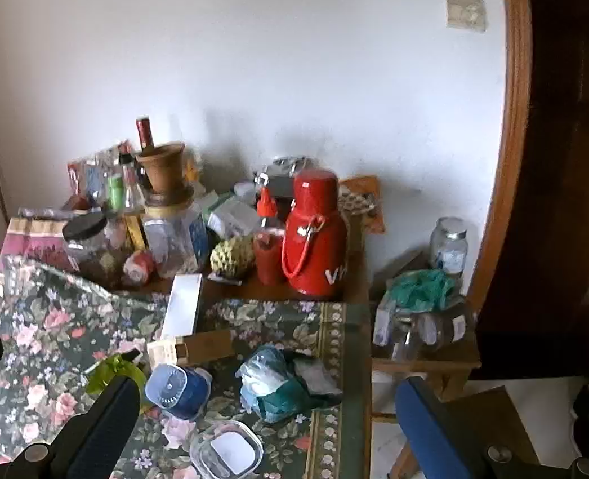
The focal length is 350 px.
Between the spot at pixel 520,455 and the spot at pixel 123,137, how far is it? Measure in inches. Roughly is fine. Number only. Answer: 47
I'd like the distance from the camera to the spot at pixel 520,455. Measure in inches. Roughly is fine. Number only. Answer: 20
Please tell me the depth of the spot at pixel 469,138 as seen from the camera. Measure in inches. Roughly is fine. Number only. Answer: 28
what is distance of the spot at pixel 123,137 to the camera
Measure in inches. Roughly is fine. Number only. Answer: 32
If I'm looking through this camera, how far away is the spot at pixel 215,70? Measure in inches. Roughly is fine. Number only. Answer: 28
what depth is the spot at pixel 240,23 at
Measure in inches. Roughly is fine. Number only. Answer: 26
